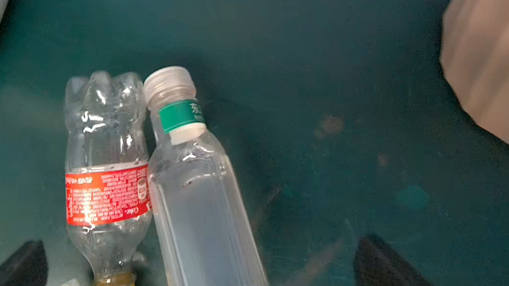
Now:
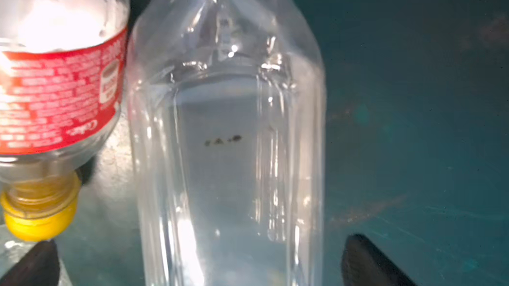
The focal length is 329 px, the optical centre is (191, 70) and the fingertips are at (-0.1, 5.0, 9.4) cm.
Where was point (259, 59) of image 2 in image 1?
[197, 153]
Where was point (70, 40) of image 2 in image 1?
[124, 166]
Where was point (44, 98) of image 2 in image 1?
[115, 191]
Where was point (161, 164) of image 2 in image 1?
[166, 211]
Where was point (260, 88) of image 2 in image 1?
[199, 162]
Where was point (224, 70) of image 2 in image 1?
[183, 160]
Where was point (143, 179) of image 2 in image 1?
[160, 226]
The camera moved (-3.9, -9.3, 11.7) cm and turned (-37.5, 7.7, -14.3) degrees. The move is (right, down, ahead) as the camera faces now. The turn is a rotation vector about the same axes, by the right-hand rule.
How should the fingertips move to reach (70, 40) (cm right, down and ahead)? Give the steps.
In image 1: (124, 166)
Lens distortion: small, but non-square pixels can throw off triangulation
Depth ≈ 8.8 cm
Right of the camera = (x − centre x) × depth / focal length = (70 − 191) × 8.8 / 329 = -3.2 cm
Down from the camera = (y − centre y) × depth / focal length = (40 − 70) × 8.8 / 329 = -0.8 cm
Offset = (right, down, depth) − fingertips = (-3.2, -0.8, 8.8) − (-0.1, 5.0, 9.4) = (-3.1, -5.8, -0.6) cm
Between the fingers? no
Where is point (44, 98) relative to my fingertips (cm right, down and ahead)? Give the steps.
In image 1: (115, 191)
Lens distortion: small, but non-square pixels can throw off triangulation
Depth ≈ 9.0 cm
Right of the camera = (x − centre x) × depth / focal length = (44 − 191) × 9.0 / 329 = -4.0 cm
Down from the camera = (y − centre y) × depth / focal length = (98 − 70) × 9.0 / 329 = 0.8 cm
Offset = (right, down, depth) − fingertips = (-4.0, 0.8, 9.0) − (-0.1, 5.0, 9.4) = (-3.9, -4.2, -0.4) cm
Between the fingers? no
